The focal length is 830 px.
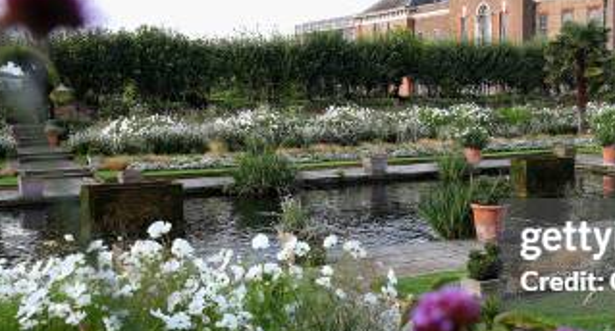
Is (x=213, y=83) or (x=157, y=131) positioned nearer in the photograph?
(x=157, y=131)

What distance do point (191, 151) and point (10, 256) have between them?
1175cm

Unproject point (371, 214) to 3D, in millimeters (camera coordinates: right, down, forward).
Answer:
(990, 761, 12882)

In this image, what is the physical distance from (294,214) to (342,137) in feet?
47.5

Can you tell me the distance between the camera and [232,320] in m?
3.75

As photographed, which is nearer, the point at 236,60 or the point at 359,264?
the point at 359,264

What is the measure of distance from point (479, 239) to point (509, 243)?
435 mm

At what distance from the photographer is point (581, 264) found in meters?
7.96

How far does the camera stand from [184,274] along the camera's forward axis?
443cm

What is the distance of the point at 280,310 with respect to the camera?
14.0 feet

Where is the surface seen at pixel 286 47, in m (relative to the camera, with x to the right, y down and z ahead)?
(-0.74, -4.25, 29.98)

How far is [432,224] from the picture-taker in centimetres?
1022

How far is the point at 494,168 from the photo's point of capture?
17427 mm

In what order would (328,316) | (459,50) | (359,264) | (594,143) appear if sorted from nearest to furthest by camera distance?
(328,316), (359,264), (594,143), (459,50)

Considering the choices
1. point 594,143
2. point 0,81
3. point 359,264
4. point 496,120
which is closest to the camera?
point 0,81

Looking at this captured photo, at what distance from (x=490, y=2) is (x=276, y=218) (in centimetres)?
3704

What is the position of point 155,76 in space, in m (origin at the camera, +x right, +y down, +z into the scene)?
(-5.03, -2.99, 28.33)

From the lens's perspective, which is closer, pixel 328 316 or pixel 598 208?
pixel 328 316

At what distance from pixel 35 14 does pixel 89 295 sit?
9.44 feet

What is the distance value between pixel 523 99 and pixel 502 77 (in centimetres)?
159

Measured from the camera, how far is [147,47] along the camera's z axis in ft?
92.0

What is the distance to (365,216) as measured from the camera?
12720 millimetres

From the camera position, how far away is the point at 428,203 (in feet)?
34.3
